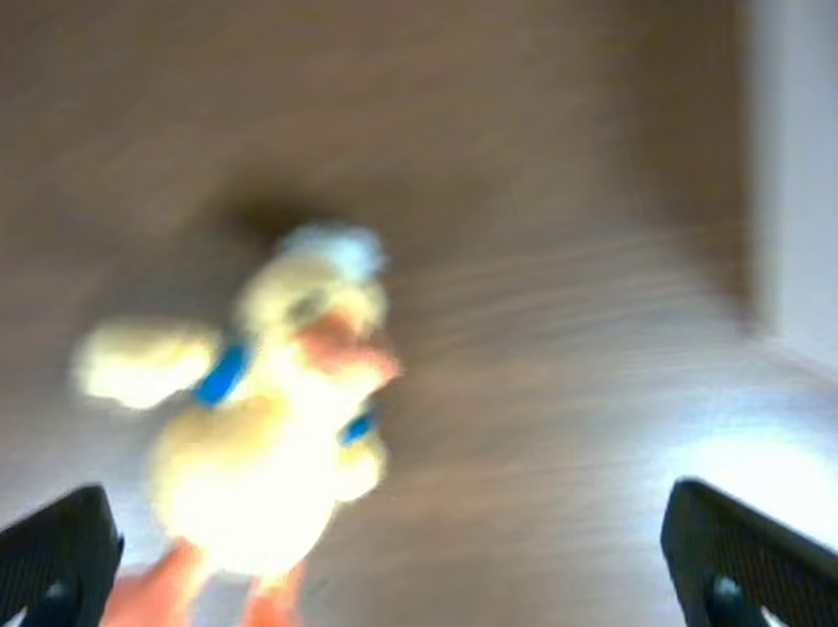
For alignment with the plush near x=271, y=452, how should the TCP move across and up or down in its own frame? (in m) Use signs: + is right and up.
(-0.040, -0.052)
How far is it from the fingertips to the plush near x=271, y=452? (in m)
0.101
